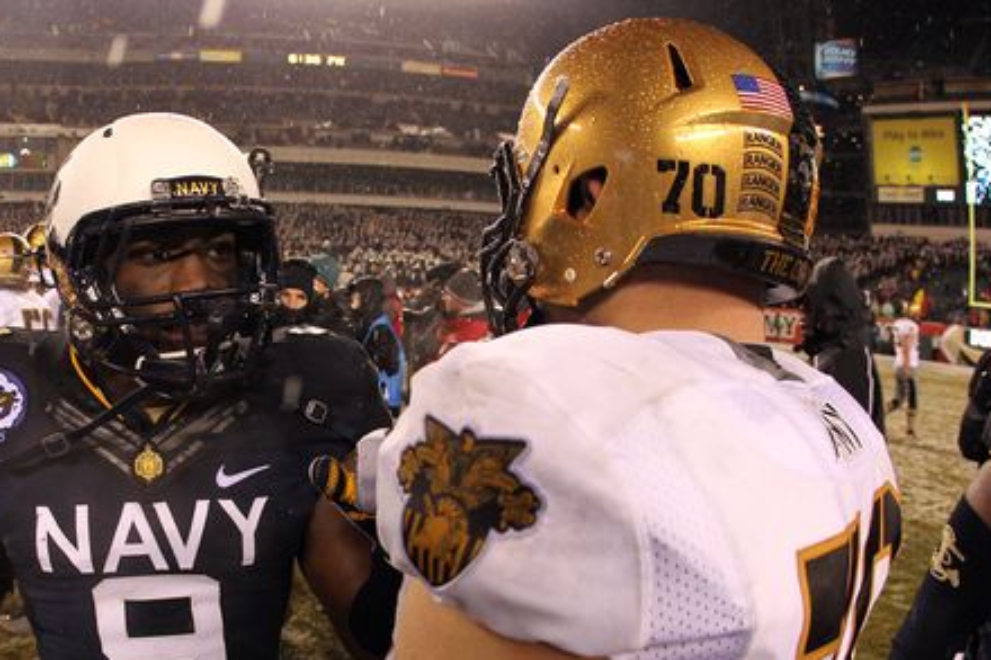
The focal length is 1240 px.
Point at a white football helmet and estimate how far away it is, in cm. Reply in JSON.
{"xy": [158, 208], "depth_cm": 141.1}
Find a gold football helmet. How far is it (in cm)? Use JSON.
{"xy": [649, 170], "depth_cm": 107.4}
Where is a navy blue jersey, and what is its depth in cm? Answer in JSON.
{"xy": [145, 548], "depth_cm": 136.8}
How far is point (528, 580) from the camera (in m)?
0.836
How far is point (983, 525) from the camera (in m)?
1.414
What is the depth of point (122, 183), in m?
1.435
